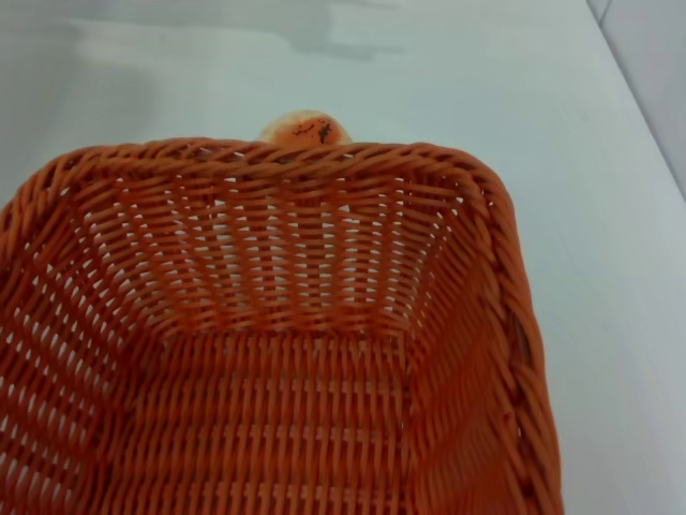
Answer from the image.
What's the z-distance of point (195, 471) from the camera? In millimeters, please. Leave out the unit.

285

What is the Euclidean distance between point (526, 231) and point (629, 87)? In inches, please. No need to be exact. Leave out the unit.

7

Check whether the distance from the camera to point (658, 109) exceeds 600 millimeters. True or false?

False.

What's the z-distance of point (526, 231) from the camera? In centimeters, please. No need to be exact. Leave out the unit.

41

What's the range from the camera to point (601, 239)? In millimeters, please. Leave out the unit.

408

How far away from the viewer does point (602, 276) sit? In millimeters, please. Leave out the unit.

389

